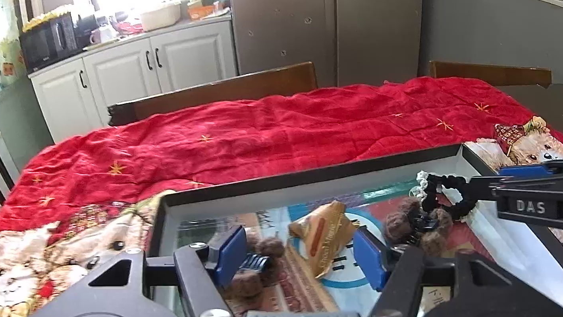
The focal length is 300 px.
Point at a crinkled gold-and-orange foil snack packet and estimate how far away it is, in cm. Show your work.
Position in the image: (324, 236)
Opposite edges: (313, 210), (336, 255)
Size in the image = sqrt((336 - 313)**2 + (255 - 210)**2) = 51 px
Physical size ~ 3.8 cm
Depth = focal length * physical size / size in the image = 300 * 3.8 / 51 = 22.4 cm
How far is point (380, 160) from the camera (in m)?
0.283
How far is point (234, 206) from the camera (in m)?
0.265
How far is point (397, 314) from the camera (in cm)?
6.1
